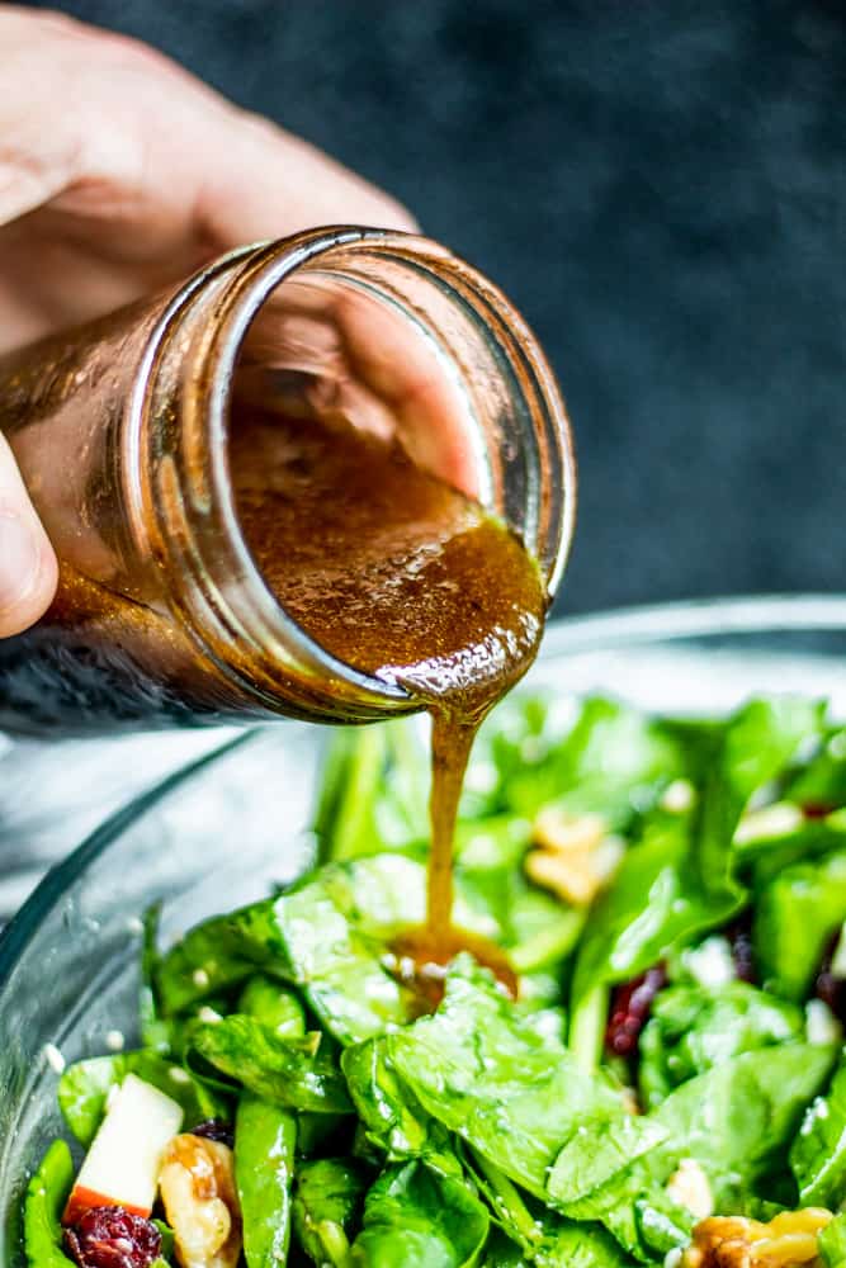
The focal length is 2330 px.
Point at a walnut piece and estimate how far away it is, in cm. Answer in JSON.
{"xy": [572, 855], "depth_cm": 38.1}
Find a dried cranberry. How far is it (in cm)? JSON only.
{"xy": [633, 1009], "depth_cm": 35.9}
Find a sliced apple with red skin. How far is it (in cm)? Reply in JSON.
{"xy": [126, 1151], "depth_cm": 32.4}
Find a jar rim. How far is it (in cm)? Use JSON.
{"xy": [217, 412], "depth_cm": 28.3}
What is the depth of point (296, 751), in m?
0.393
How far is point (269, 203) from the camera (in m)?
0.396
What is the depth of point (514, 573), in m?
0.320
